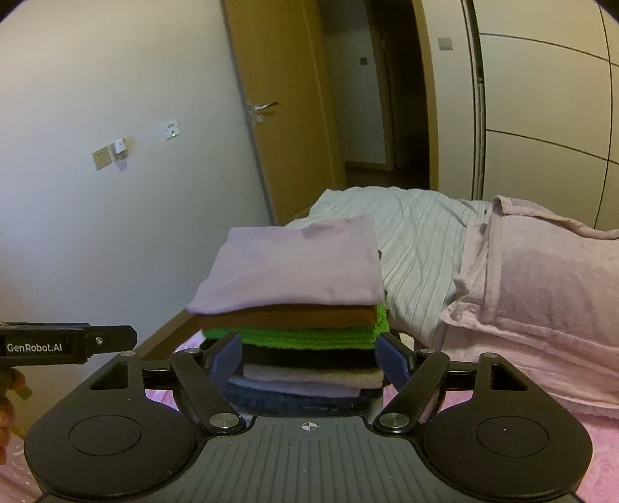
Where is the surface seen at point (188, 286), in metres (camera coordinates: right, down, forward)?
(-0.679, 0.121, 1.498)

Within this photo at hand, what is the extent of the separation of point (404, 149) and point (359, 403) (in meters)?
3.017

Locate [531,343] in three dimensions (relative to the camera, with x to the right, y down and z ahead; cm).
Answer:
(40.3, 14.3, 39.9)

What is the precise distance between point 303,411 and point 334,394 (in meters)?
0.067

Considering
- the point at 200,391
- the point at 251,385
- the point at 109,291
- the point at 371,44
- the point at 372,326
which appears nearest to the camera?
the point at 200,391

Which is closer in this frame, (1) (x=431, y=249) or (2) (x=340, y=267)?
(2) (x=340, y=267)

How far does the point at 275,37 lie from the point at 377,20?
5.049ft

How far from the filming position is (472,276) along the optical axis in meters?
0.468

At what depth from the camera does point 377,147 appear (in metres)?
2.802

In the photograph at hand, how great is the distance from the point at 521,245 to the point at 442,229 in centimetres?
33.7

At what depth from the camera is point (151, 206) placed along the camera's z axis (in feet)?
3.891

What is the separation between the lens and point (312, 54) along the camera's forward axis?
59.67 inches

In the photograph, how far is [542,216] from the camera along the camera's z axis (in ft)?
1.604

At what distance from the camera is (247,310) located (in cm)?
34.7

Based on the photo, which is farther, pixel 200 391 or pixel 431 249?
pixel 431 249

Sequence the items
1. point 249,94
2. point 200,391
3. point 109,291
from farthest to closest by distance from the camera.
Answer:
point 249,94 > point 109,291 > point 200,391

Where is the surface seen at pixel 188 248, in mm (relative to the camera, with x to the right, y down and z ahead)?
(-648, -88, 1430)

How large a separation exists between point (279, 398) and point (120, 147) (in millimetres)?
1190

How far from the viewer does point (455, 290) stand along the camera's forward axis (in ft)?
1.837

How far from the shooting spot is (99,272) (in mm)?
1047

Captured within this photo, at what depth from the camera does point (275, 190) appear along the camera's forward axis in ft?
5.429

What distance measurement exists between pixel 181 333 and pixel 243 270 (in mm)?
1348

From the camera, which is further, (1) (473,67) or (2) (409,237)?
(1) (473,67)
